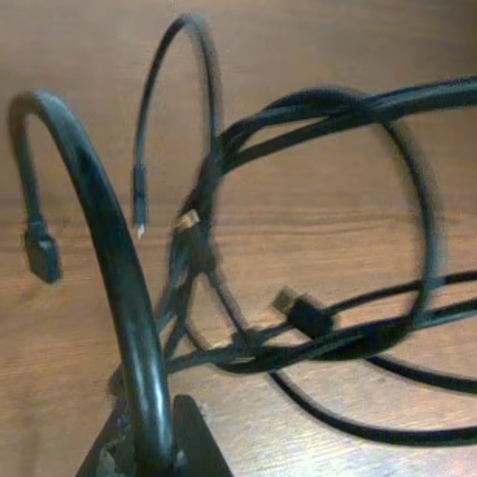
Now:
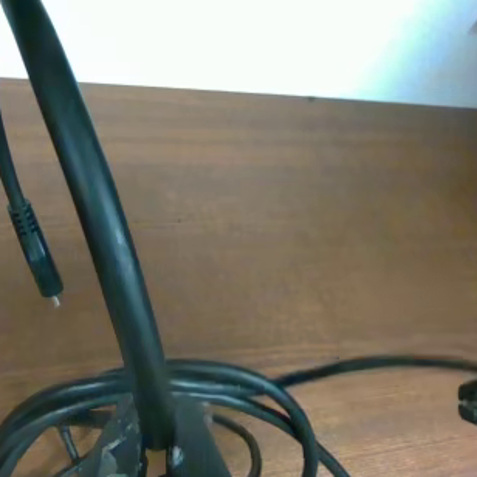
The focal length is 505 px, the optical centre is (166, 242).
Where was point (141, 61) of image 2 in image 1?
out of view
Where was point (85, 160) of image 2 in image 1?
moved
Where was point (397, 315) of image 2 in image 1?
[351, 183]
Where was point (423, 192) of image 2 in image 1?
[392, 60]
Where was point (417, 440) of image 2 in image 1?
hidden
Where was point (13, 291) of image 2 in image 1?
out of view
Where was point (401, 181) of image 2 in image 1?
[372, 46]
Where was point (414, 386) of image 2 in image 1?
[358, 253]
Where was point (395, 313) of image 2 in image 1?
[349, 181]
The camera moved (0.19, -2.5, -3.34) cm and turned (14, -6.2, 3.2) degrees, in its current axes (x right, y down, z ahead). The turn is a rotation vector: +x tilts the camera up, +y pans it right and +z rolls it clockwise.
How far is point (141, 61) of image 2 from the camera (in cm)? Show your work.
In image 1: out of view, so can't triangulate
Depth ≈ 63.5 cm
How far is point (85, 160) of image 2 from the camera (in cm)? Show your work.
In image 1: it moved, so can't triangulate
Depth ≈ 7.2 cm
